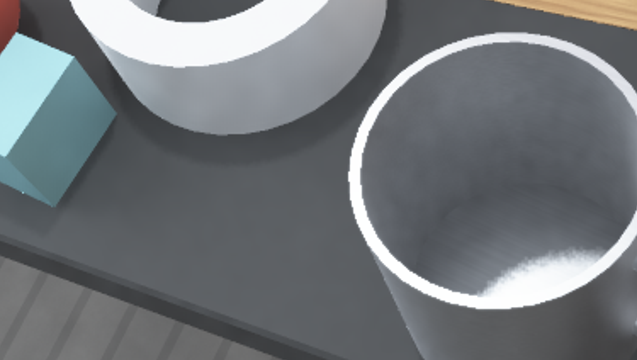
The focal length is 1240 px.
**Question:** Roughly how far is the mug at column 524, row 214 from the block at column 34, row 119 in the actual scene?
[A] 38 centimeters
[B] 17 centimeters
**Answer:** B

**Question:** Pick the farther one: the block at column 34, row 119 or pixel column 512, row 97.
[A] the block at column 34, row 119
[B] pixel column 512, row 97
**Answer:** A

**Question:** Depth to the mug at column 524, row 214, please.
[A] 78 centimeters
[B] 12 centimeters
[C] 23 centimeters
[D] 42 centimeters
**Answer:** D

**Question:** pixel column 7, row 22 further than 100 centimeters from cam
[A] Yes
[B] No
**Answer:** B

